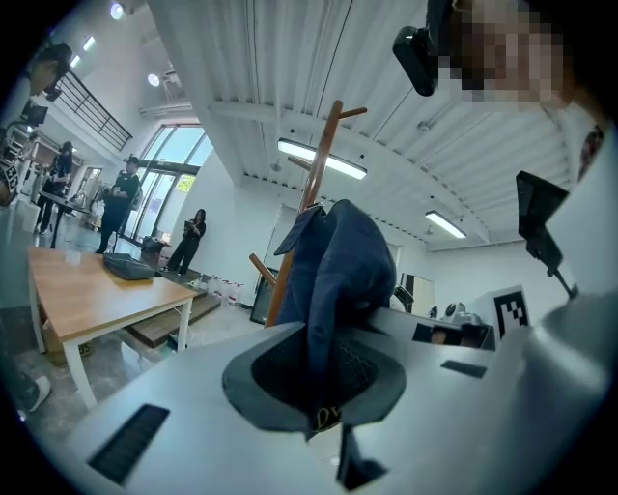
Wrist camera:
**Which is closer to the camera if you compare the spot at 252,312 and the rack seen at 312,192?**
the rack seen at 312,192

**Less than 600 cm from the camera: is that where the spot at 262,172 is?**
yes

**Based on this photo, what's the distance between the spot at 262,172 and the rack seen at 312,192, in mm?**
3281 mm

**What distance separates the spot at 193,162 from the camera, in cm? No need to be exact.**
340 cm

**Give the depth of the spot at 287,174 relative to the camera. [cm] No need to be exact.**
283 cm

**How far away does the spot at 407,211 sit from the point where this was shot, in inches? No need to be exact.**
110 in

